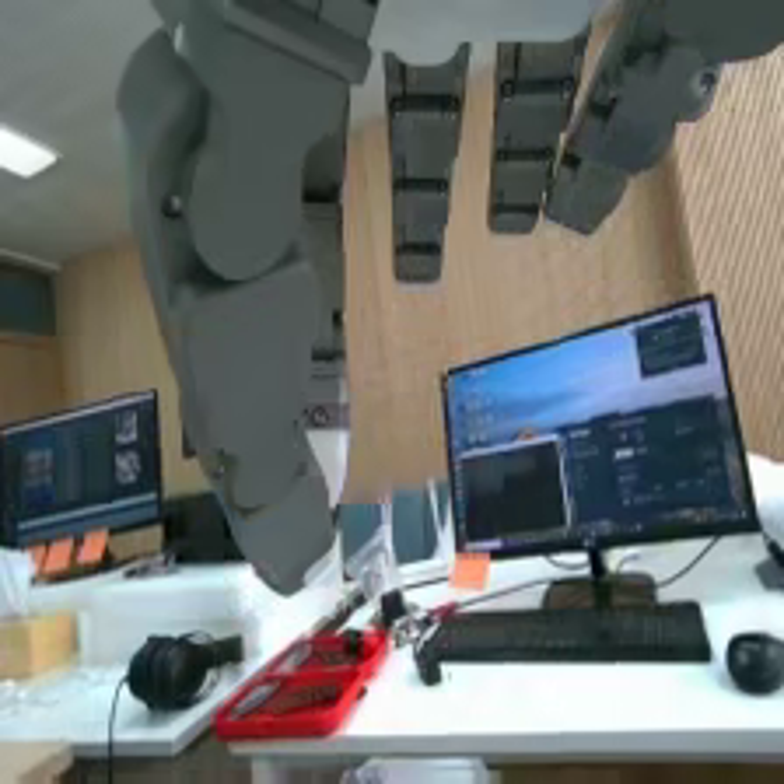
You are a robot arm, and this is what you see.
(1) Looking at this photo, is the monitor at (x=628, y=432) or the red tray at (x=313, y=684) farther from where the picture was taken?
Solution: the monitor
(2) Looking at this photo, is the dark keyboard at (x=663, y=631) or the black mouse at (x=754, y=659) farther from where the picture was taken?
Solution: the dark keyboard
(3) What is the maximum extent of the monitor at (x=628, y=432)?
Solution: 53.4 centimeters
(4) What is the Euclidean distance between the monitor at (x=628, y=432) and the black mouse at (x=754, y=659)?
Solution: 38.2 centimeters
